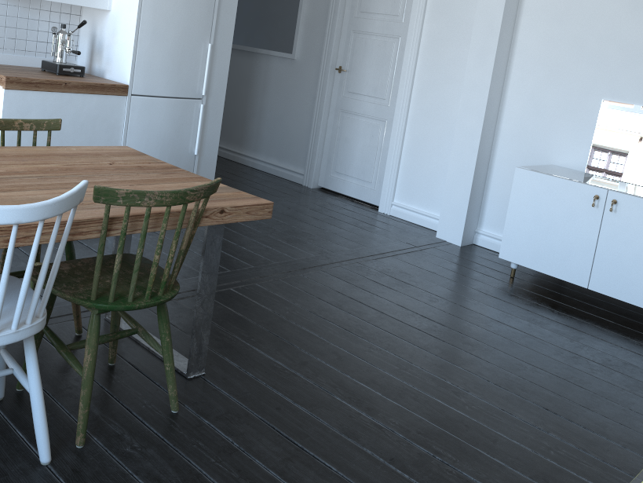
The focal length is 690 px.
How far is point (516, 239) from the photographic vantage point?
450 cm

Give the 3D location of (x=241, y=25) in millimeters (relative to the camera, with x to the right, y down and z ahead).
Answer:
(-824, -2199, 6859)

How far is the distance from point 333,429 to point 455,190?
2.98 m

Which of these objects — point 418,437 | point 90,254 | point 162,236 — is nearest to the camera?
point 162,236

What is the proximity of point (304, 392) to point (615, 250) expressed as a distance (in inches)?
89.9

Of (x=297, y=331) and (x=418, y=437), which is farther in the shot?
(x=297, y=331)

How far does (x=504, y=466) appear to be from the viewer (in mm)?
2483

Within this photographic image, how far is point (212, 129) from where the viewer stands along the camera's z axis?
504 centimetres

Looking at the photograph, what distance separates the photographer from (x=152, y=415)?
8.04 ft

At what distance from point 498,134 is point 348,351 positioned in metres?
2.61

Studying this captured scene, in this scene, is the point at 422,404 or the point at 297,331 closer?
the point at 422,404

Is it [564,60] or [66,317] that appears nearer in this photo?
[66,317]

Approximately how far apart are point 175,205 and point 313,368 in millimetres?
1122

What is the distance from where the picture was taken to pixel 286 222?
5113 millimetres

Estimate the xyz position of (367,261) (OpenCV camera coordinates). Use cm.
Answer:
(30, 12, 451)

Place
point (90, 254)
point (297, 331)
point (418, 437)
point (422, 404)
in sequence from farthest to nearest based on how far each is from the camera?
point (90, 254), point (297, 331), point (422, 404), point (418, 437)

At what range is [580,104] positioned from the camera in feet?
15.3

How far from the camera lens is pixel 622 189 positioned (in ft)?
21.0

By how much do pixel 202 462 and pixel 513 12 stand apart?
3899mm

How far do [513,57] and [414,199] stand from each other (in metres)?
1.41

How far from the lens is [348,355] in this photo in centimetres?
313

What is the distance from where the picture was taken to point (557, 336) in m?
3.74

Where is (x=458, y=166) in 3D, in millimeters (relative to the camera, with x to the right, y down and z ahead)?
(1021, -560, 5140)
